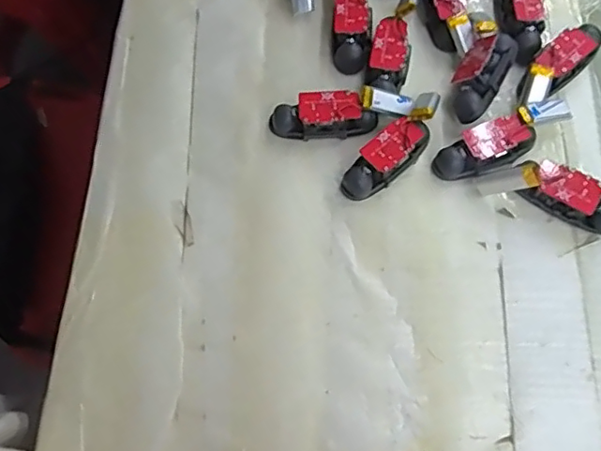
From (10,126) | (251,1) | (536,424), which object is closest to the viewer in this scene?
(536,424)

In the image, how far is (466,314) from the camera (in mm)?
308

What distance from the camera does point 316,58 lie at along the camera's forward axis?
36.9 centimetres

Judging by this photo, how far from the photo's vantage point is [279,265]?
0.32 meters

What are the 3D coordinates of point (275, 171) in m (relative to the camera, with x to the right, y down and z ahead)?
(-0.015, -0.033, 0.344)

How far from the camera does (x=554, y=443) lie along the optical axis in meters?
0.29

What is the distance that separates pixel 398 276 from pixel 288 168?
0.300 ft

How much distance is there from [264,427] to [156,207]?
0.14 m

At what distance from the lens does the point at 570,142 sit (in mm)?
344

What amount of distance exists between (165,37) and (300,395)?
0.784 ft

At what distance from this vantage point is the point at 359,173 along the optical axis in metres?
0.33

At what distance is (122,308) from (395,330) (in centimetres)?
14.8

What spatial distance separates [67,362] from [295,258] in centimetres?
13.3

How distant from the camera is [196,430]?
29.3 centimetres

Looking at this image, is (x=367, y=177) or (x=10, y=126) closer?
(x=367, y=177)

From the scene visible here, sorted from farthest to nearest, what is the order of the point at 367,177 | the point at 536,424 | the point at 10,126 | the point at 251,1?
1. the point at 10,126
2. the point at 251,1
3. the point at 367,177
4. the point at 536,424

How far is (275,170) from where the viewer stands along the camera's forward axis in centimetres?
34.4

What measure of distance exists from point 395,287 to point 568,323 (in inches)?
3.70

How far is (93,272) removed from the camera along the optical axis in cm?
32.2

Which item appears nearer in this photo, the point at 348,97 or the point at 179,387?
the point at 179,387

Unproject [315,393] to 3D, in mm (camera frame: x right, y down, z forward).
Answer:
(8, 87, 297)

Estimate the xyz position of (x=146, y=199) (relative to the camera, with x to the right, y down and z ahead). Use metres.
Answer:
(-0.090, -0.015, 0.337)

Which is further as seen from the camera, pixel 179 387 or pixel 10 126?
pixel 10 126
